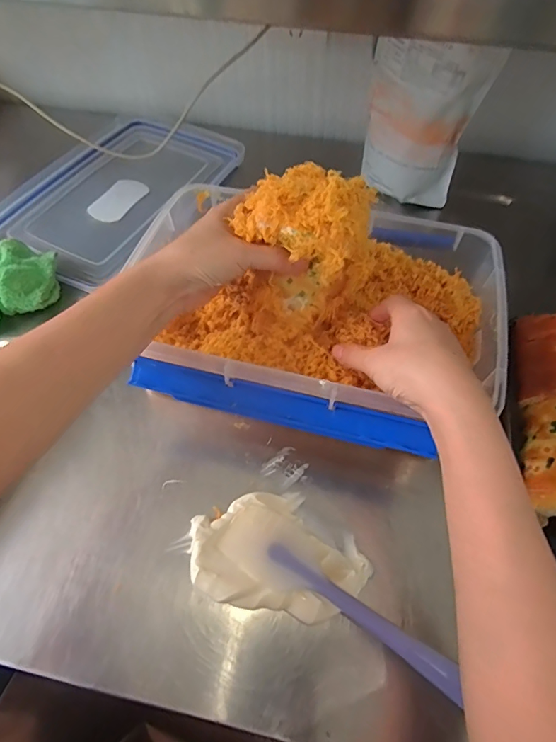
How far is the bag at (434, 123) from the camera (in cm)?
57.3
